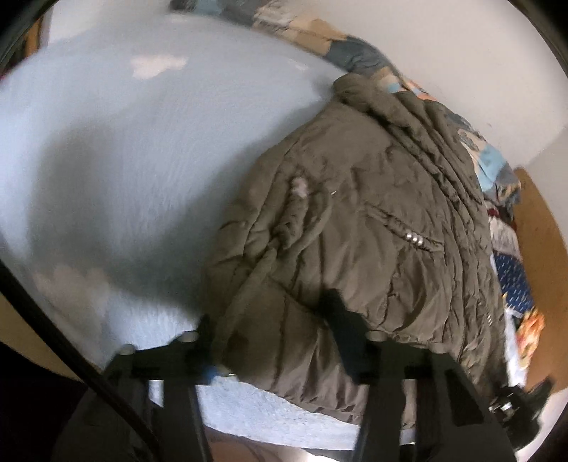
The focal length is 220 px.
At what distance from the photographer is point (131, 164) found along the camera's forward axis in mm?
134

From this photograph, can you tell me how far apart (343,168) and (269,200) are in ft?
0.284

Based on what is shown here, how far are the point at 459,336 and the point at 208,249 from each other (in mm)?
255

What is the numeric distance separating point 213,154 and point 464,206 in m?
0.449

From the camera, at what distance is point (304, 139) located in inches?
6.85

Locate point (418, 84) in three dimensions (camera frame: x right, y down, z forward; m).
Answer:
(0.726, -0.822, 0.786)

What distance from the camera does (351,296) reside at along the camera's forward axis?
13.3 cm

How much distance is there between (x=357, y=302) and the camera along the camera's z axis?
13.5cm

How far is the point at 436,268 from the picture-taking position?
17.7cm

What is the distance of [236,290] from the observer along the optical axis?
97mm

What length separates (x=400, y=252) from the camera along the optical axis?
17.4 centimetres

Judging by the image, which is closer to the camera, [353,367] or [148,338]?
[353,367]

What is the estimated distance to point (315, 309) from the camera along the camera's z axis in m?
0.113

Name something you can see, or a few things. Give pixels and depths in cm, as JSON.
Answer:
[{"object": "zipped pocket", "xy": [408, 238], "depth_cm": 18.4}, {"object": "bed", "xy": [107, 149], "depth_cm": 12.8}, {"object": "olive-brown quilted jacket", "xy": [355, 213], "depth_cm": 16.0}]

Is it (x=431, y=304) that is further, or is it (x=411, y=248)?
(x=411, y=248)

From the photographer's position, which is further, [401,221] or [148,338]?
[401,221]

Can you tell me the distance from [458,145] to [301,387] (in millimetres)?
462

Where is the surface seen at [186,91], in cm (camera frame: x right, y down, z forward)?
(-11.3, -17.0, 19.5)
